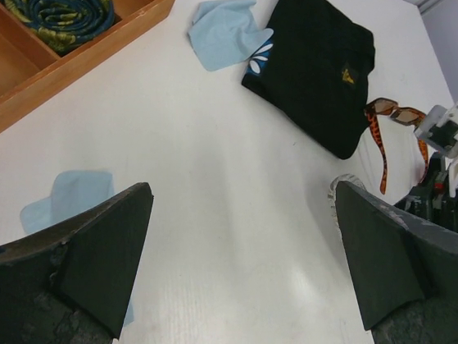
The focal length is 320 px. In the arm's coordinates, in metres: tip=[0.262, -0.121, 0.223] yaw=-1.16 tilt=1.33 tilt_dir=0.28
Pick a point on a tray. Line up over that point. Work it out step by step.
Tray: at (22, 73)
Where the gripper would land: (143, 242)
Error right in the picture ≈ -0.138 m
Error up in the picture ≈ 0.151 m
Picture right, in the arm's axes = (cos(yaw), sin(yaw)) = (cos(-1.16), sin(-1.16)) = (0.399, -0.917)
Picture up, in the arm's axes = (-sin(yaw), cos(yaw)) = (0.917, 0.399)
Move = error right * picture right + error up * picture up = -0.138 * (0.399, -0.917) + 0.151 * (0.917, 0.399) = (0.083, 0.187) m
New position = tip + move = (0.262, -0.121) + (0.083, 0.187) = (0.345, 0.066) m
Distance to move = sqrt(0.083^2 + 0.187^2) = 0.205 m
Lined up to begin with (within 0.02 m)? 0.205 >= 0.02, so no
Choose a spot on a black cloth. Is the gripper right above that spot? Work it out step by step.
Black cloth: at (317, 65)
Where the gripper would land: (143, 242)
Error right in the picture ≈ 0.230 m
Error up in the picture ≈ 0.282 m
Picture right, in the arm's axes = (cos(yaw), sin(yaw)) = (cos(-1.16), sin(-1.16)) = (0.399, -0.917)
Picture up, in the arm's axes = (-sin(yaw), cos(yaw)) = (0.917, 0.399)
Move = error right * picture right + error up * picture up = 0.230 * (0.399, -0.917) + 0.282 * (0.917, 0.399) = (0.350, -0.098) m
New position = tip + move = (0.262, -0.121) + (0.350, -0.098) = (0.612, -0.219) m
Distance to move = sqrt(0.350^2 + (-0.098)^2) = 0.363 m
Lined up (within 0.02 m)? 0.363 >= 0.02, so no
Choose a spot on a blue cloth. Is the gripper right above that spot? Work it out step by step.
Blue cloth: at (226, 35)
Where the gripper would land: (143, 242)
Error right in the picture ≈ 0.078 m
Error up in the picture ≈ 0.290 m
Picture right, in the arm's axes = (cos(yaw), sin(yaw)) = (cos(-1.16), sin(-1.16)) = (0.399, -0.917)
Picture up, in the arm's axes = (-sin(yaw), cos(yaw)) = (0.917, 0.399)
Move = error right * picture right + error up * picture up = 0.078 * (0.399, -0.917) + 0.290 * (0.917, 0.399) = (0.297, 0.044) m
New position = tip + move = (0.262, -0.121) + (0.297, 0.044) = (0.559, -0.077) m
Distance to move = sqrt(0.297^2 + 0.044^2) = 0.300 m
Lined up (within 0.02 m)? 0.300 >= 0.02, so no
